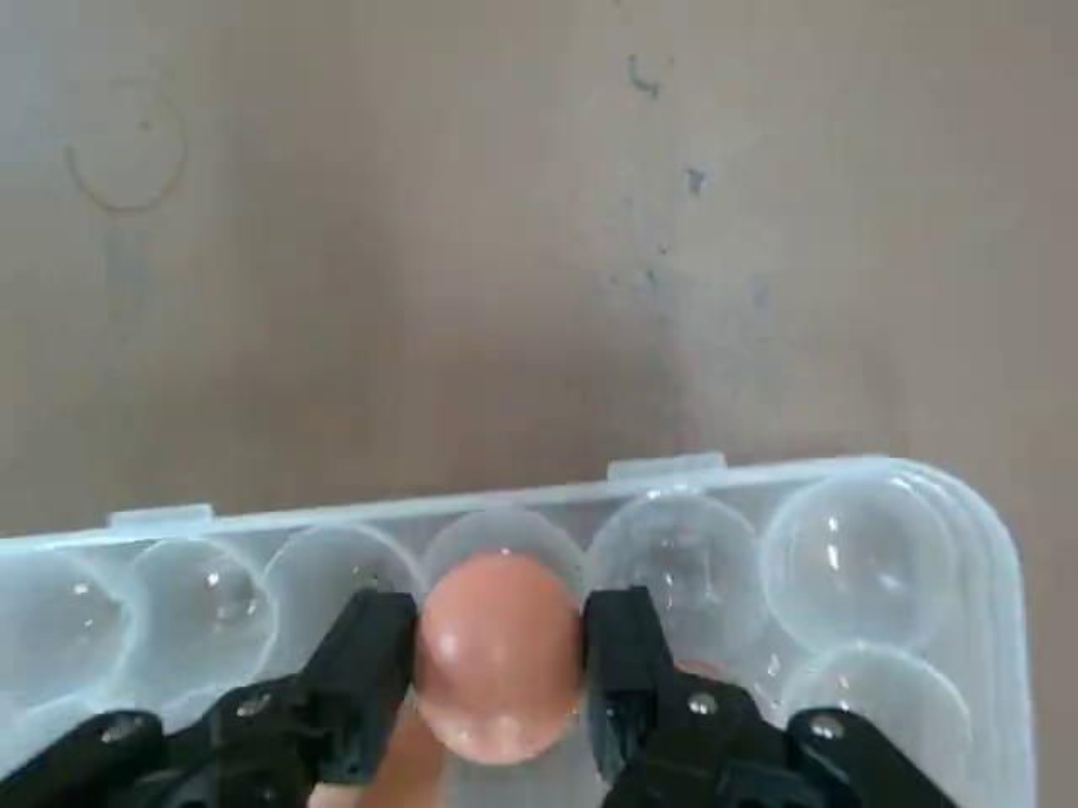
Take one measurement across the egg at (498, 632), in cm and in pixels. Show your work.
True span ~ 3.9 cm
Endpoints: (498, 554), (498, 763)
Apparent span = 763 - 554 = 209 px
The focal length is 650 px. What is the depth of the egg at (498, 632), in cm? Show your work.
Distance from the camera = focal length * true span / apparent span = 650 * 3.9 / 209 = 12.1 cm
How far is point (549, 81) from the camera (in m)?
0.200
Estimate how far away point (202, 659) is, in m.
0.206
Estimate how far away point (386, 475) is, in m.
0.212
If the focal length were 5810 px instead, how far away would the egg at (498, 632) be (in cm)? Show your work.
Distance from the camera = focal length * true span / apparent span = 5810 * 3.9 / 209 = 108.4 cm
